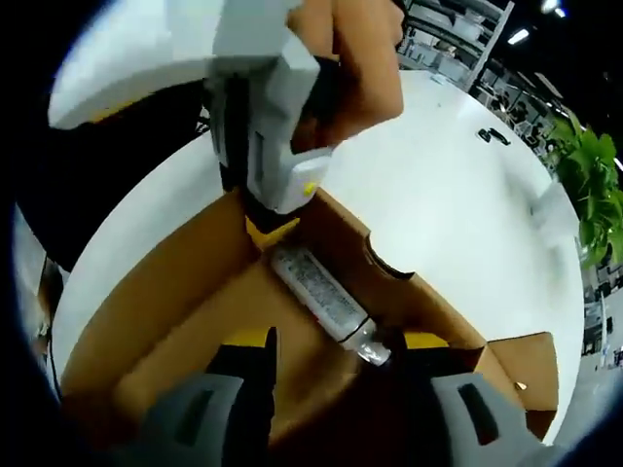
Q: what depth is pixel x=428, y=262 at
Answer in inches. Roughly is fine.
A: Looks like 8 in.
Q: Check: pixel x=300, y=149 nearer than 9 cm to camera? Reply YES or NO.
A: YES
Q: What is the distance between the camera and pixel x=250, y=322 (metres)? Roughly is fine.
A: Estimated at 0.14 m.
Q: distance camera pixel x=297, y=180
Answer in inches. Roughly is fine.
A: Approximately 3 in.
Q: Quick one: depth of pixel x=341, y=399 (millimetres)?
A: Around 125 mm.
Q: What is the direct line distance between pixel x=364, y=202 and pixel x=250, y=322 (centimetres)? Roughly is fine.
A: Just about 17 cm.
